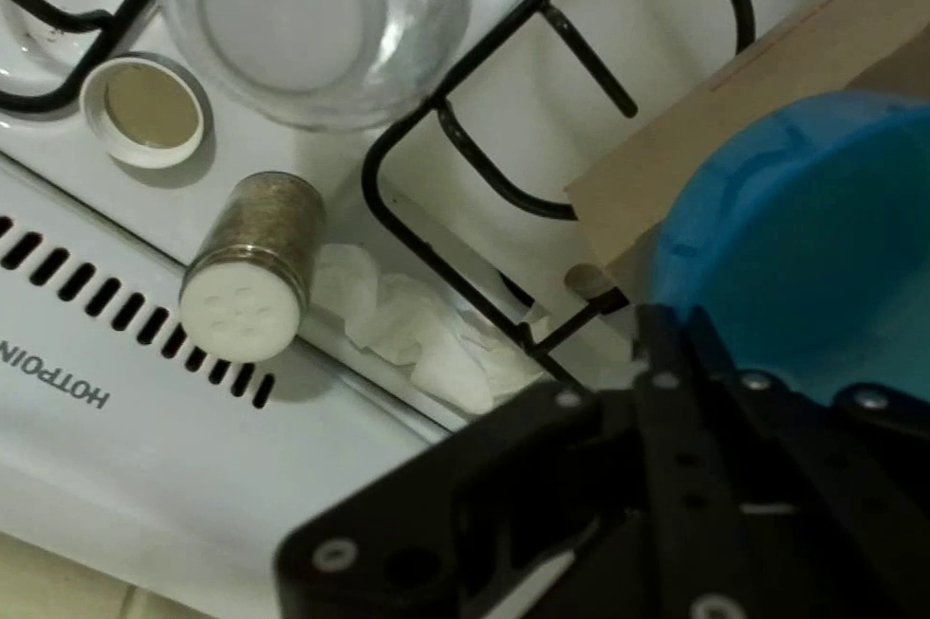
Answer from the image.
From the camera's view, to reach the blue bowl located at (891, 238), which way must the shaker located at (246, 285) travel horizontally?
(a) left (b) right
b

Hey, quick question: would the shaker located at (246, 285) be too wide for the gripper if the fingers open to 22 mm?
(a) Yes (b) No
a

